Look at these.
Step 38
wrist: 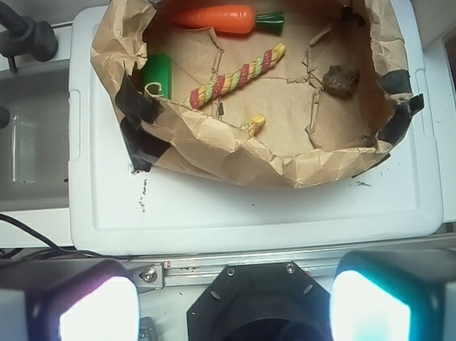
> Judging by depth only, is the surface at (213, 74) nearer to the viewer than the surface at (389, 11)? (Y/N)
N
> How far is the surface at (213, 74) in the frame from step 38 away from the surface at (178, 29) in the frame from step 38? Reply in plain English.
Measured in 3D, the distance from the surface at (213, 74) in the frame from step 38 to the surface at (178, 29) in the frame from step 38 is 69 mm.
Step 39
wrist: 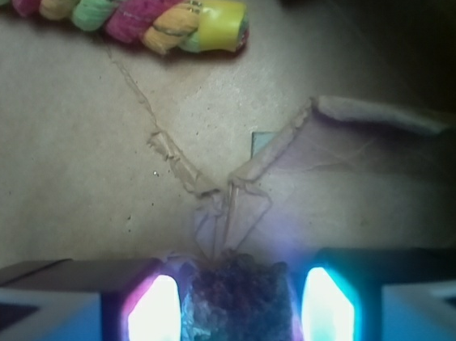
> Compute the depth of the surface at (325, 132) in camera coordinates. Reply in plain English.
In this image, the depth of the surface at (325, 132) is roughly 72 mm.
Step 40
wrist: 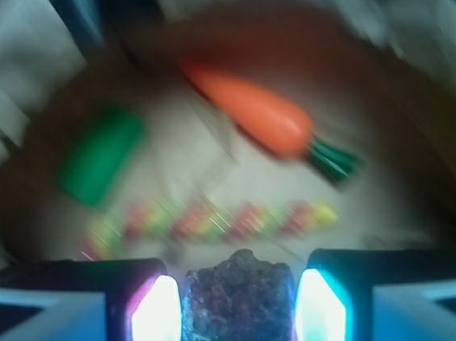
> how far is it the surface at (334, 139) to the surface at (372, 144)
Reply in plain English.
As the crow flies, the surface at (334, 139) to the surface at (372, 144) is 25 mm.
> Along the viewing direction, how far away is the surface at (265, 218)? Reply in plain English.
The range from the camera to the surface at (265, 218) is 166 mm.
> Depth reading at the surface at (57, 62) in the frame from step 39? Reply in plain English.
The camera's distance to the surface at (57, 62) in the frame from step 39 comes out to 78 mm.
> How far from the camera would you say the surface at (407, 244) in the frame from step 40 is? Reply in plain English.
Relative to the camera, the surface at (407, 244) in the frame from step 40 sits at a depth of 158 mm.
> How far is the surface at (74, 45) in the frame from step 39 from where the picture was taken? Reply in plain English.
The range from the camera to the surface at (74, 45) in the frame from step 39 is 79 mm.
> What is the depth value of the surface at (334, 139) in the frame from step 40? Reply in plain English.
Measured from the camera, the surface at (334, 139) in the frame from step 40 is 174 mm away.
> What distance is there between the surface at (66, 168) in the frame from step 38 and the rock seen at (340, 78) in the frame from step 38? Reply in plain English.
A straight line from the surface at (66, 168) in the frame from step 38 to the rock seen at (340, 78) in the frame from step 38 would be 321 mm long.
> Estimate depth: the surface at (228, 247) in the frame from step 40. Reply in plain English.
Measured from the camera, the surface at (228, 247) in the frame from step 40 is 163 mm away.
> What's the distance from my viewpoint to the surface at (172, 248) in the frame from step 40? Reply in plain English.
The surface at (172, 248) in the frame from step 40 is at a depth of 163 mm.
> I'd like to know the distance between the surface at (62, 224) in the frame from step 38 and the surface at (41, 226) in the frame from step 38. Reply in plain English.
Going straight from the surface at (62, 224) in the frame from step 38 to the surface at (41, 226) in the frame from step 38 covers 27 mm.
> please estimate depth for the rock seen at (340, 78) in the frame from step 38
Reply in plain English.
The distance between the lens and the rock seen at (340, 78) in the frame from step 38 is 278 mm.
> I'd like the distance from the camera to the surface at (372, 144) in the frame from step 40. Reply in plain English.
In camera coordinates, the surface at (372, 144) in the frame from step 40 has a depth of 173 mm.
